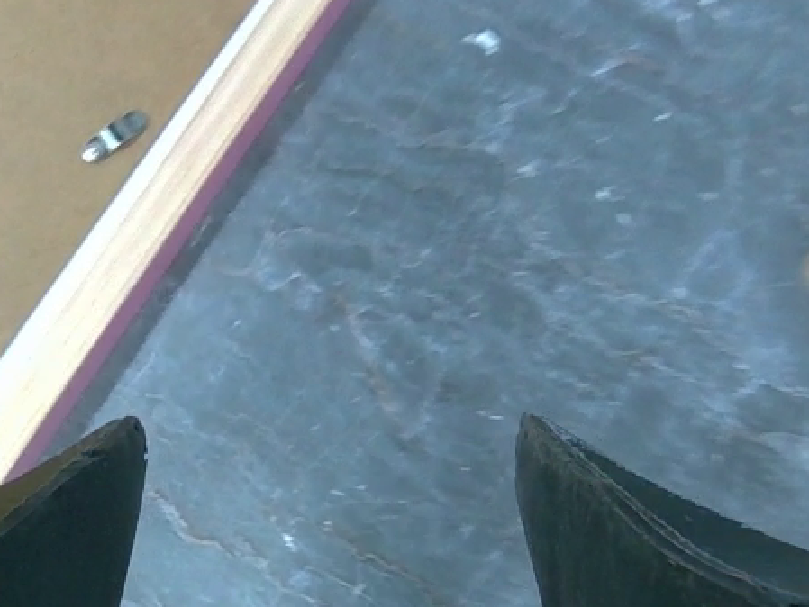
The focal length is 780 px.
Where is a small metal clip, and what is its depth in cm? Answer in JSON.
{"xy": [127, 125], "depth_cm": 25.5}
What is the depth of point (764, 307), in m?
0.25
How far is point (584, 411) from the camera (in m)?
0.25
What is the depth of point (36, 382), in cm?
24.9
